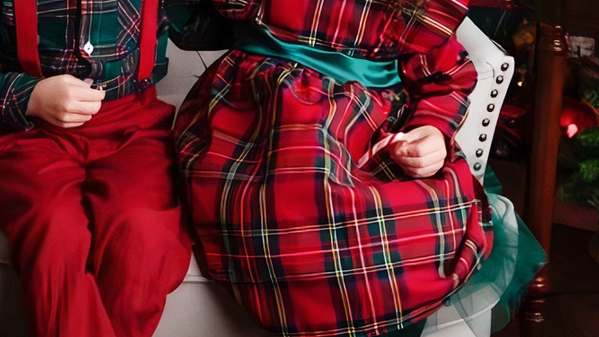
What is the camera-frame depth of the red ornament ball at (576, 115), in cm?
209.2
